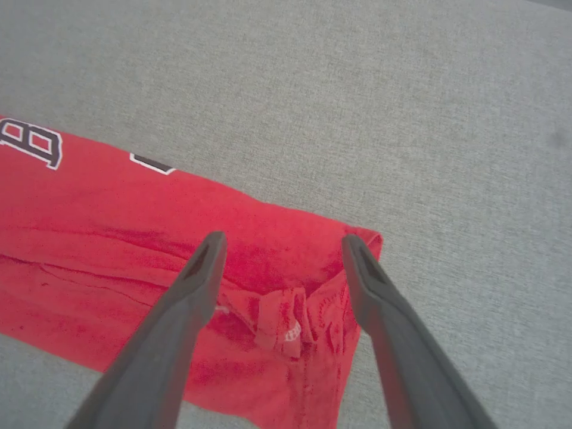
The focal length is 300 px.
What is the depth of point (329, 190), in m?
0.205
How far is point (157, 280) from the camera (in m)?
0.177
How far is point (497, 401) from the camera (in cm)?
16.7
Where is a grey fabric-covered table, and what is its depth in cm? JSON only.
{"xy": [426, 119], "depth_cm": 22.1}
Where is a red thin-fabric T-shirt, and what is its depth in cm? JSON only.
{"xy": [99, 238], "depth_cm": 19.0}
